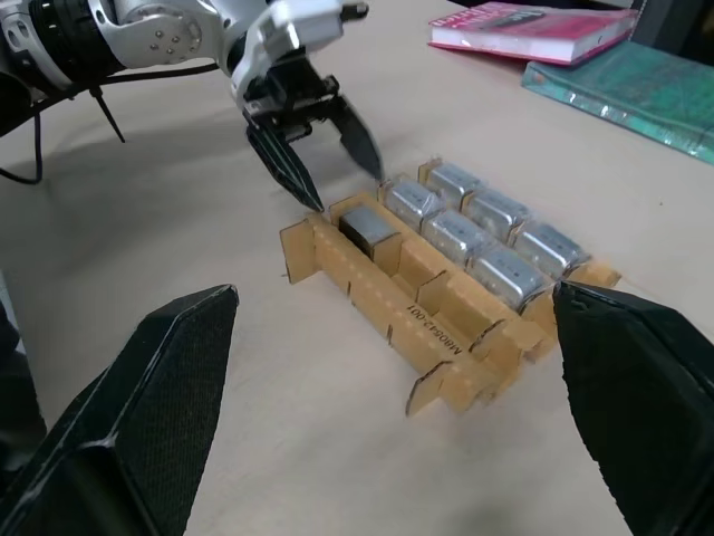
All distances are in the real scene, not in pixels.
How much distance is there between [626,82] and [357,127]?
374mm

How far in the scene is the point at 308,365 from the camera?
0.27 m

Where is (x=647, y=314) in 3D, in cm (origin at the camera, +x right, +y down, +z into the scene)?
(4.9, 0.8, 7.2)

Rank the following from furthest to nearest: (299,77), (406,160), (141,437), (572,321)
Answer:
(406,160) > (299,77) > (572,321) > (141,437)

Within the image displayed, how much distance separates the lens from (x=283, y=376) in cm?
26.9

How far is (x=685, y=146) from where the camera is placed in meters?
0.44

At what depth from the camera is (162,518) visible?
0.06 m

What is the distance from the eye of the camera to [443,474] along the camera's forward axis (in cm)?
22.5

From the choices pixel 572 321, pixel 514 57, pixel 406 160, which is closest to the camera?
pixel 572 321

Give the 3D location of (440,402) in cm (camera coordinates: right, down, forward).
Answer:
(5.3, 7.9, 25.5)

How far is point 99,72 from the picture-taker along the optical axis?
1.004 feet

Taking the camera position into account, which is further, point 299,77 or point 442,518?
point 299,77

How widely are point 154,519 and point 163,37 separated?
312mm

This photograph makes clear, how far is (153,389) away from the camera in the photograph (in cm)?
6.2

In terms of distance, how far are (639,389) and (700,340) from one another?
12 mm

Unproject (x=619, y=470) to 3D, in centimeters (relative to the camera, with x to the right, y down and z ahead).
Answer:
(4.6, 3.4, 7.3)

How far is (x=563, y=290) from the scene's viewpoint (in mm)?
96

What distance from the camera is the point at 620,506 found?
0.07 m

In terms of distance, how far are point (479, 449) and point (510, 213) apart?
0.552 feet

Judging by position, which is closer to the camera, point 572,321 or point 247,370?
point 572,321

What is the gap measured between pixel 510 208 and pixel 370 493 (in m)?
0.22

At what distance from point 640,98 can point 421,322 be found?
413 mm

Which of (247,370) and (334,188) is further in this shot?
(334,188)
